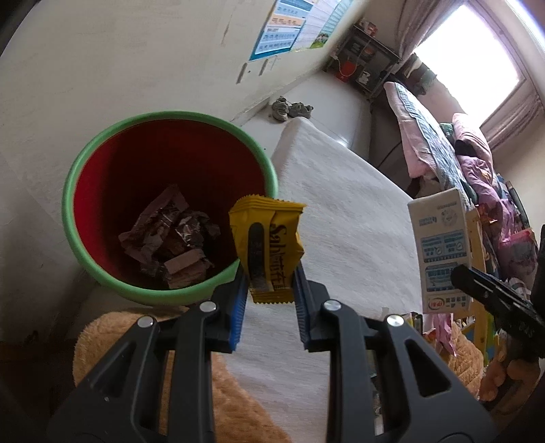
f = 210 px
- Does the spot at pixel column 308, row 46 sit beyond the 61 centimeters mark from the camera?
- Yes
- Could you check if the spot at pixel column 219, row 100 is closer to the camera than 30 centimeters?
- No
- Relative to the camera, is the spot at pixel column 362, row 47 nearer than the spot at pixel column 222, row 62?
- No
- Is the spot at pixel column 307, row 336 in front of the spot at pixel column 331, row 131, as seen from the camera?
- Yes
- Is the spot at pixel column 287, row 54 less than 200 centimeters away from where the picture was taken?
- Yes
